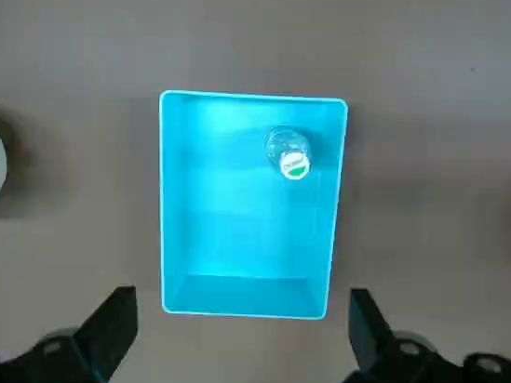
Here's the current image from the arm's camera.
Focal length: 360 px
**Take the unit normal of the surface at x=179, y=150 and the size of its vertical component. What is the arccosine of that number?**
Around 83 degrees.

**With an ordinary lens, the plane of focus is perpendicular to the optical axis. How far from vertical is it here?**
Around 75 degrees.

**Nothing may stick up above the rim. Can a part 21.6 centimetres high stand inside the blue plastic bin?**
No.

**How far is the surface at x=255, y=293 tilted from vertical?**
Around 5 degrees.

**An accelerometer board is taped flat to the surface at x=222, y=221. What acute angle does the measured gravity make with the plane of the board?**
Around 89 degrees.

